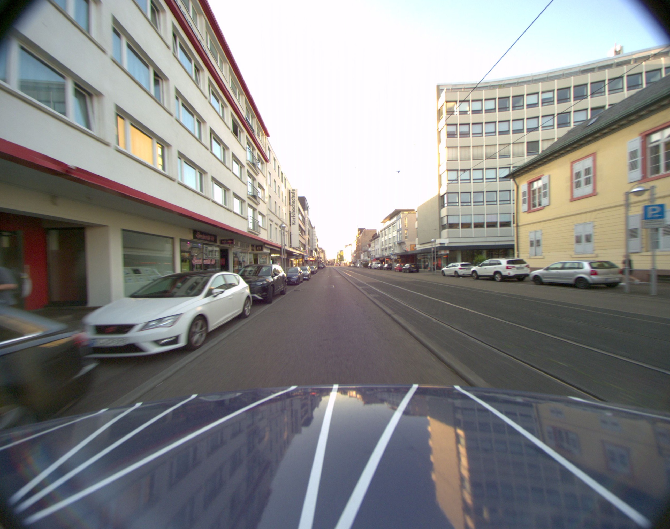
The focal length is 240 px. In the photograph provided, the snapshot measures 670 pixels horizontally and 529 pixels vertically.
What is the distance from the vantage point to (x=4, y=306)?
419cm

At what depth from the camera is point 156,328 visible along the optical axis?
12.4 ft

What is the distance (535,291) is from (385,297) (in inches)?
331

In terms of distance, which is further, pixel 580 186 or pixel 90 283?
pixel 580 186

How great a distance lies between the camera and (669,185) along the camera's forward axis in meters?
11.3

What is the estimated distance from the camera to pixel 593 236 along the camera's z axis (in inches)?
573

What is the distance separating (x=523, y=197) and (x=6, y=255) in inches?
1113

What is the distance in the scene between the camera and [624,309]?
7747 millimetres

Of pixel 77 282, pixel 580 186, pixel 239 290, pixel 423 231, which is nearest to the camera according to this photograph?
pixel 239 290

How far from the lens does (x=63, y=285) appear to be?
761 centimetres

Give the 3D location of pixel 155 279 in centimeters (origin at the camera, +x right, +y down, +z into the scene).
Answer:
(-755, 51, 983)

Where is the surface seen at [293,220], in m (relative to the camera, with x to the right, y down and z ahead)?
(-7.29, -7.85, 39.78)

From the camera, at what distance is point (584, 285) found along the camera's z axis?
11.7 m

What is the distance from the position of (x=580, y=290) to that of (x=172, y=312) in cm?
1698

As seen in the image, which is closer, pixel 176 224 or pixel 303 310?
pixel 303 310

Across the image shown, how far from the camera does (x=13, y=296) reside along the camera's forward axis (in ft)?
14.1

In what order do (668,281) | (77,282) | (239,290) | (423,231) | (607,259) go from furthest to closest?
(423,231) → (607,259) → (668,281) → (77,282) → (239,290)

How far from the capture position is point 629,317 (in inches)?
241

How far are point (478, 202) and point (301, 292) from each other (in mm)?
32999

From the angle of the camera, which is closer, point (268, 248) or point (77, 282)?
point (77, 282)

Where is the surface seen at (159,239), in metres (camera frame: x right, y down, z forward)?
(-7.07, -1.11, 9.43)

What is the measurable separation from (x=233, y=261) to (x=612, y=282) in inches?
825

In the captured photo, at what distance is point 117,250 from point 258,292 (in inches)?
177
